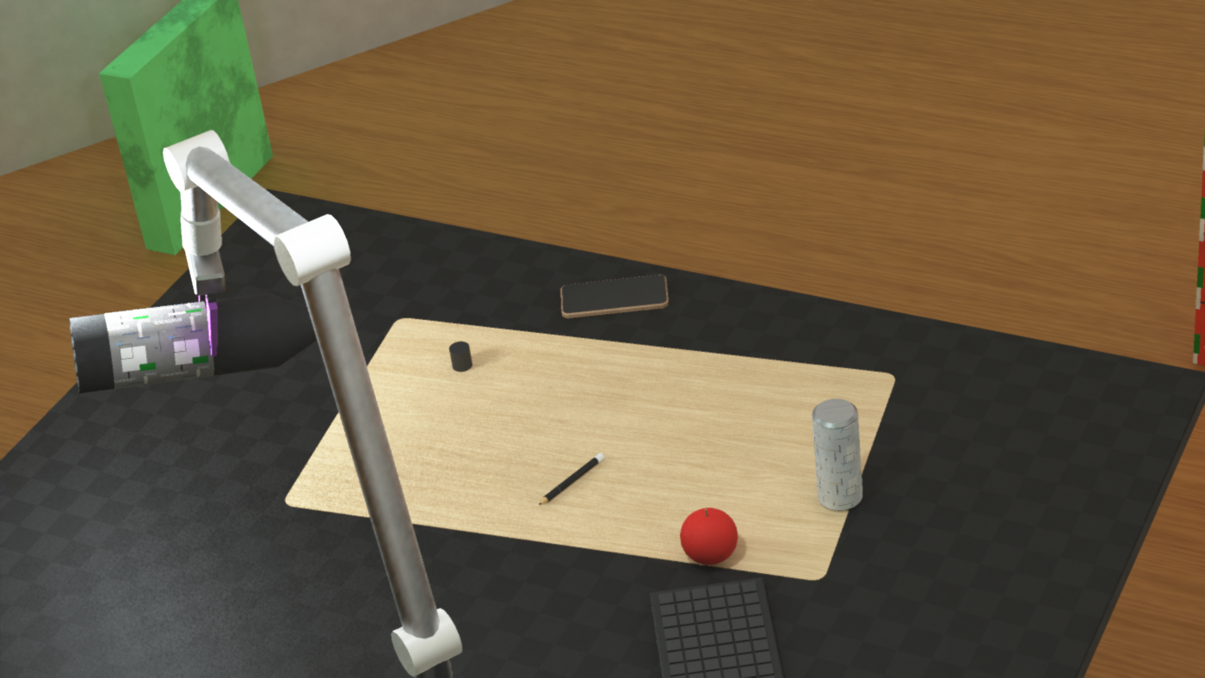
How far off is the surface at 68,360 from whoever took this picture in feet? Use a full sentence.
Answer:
The estimated depth of the surface at 68,360 from the camera is 15.2 ft.
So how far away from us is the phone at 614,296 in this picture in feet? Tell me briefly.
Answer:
The depth at the phone at 614,296 is 10.7 ft.
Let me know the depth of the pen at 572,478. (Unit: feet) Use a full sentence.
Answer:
The pen at 572,478 has a depth from the camera of 9.7 ft.
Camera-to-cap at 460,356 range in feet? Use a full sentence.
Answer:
Looking through the camera, the cap at 460,356 is about 10.4 ft away.
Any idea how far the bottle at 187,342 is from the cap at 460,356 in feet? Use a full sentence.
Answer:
The segment joining the bottle at 187,342 and the cap at 460,356 has a length of 1.5 ft.
